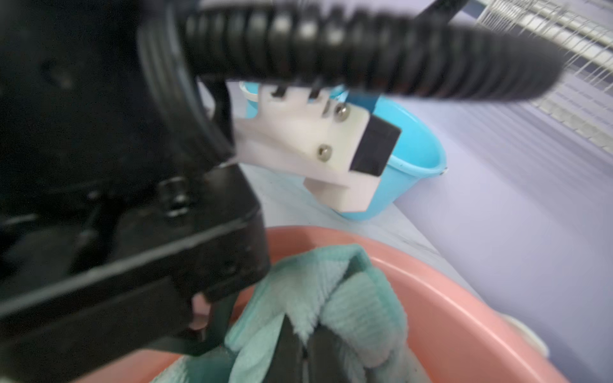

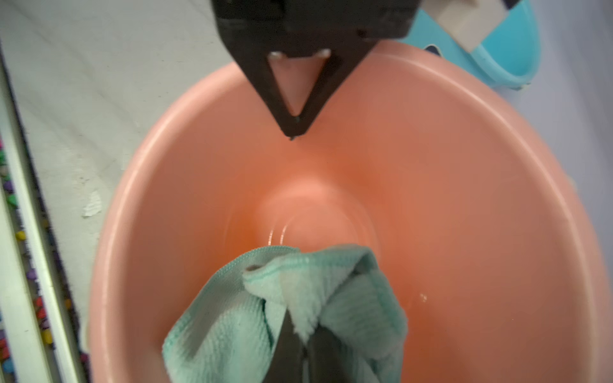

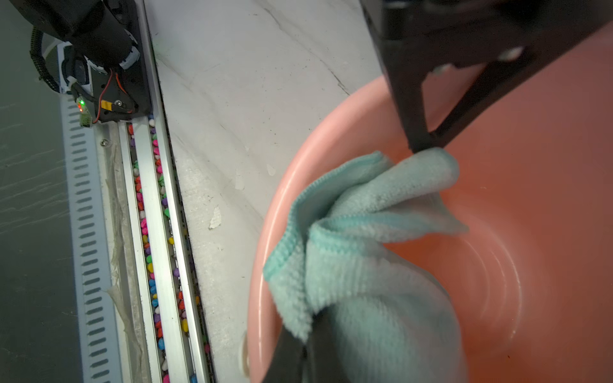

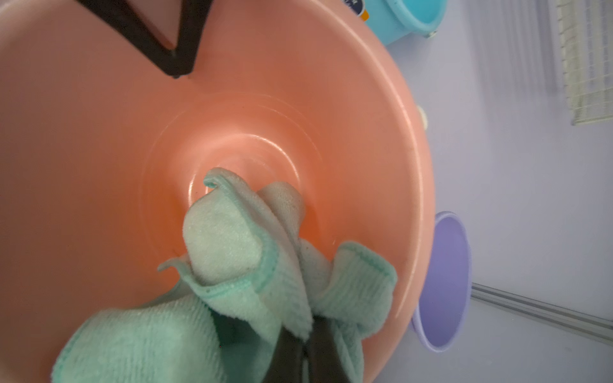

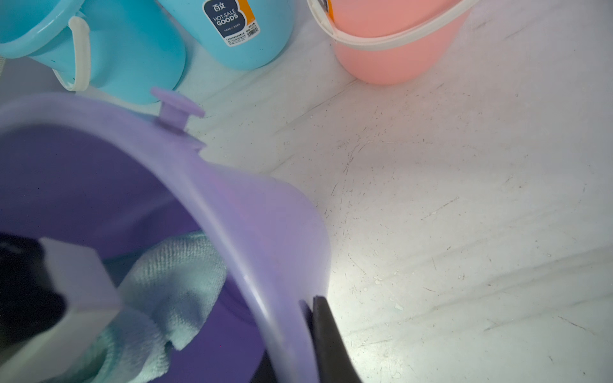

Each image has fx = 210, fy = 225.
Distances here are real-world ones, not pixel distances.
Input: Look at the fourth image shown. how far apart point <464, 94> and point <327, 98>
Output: 18.4 in
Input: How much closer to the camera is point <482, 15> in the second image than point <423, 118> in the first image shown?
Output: 15.4 in
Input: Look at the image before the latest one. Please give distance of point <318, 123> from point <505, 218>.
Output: 22.5 in
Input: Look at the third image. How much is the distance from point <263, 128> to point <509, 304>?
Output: 12.8 in
